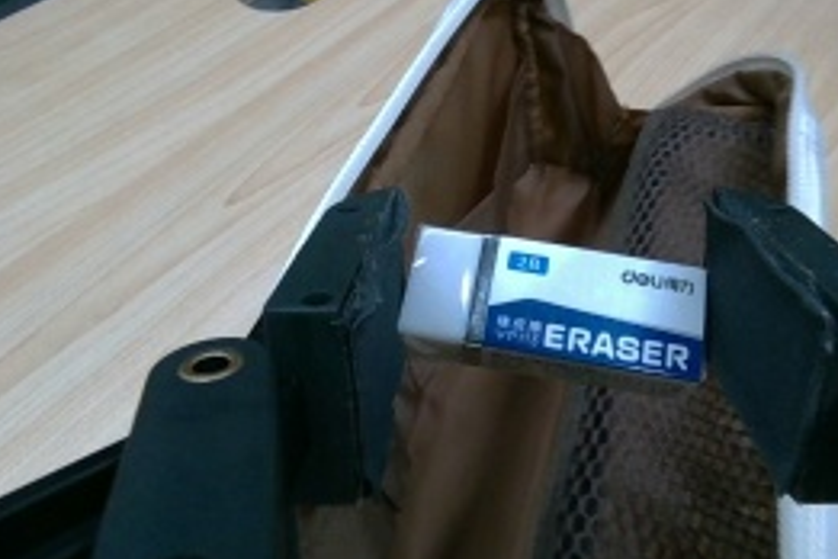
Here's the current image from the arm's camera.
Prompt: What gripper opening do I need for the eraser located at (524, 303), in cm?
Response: 2 cm, roughly.

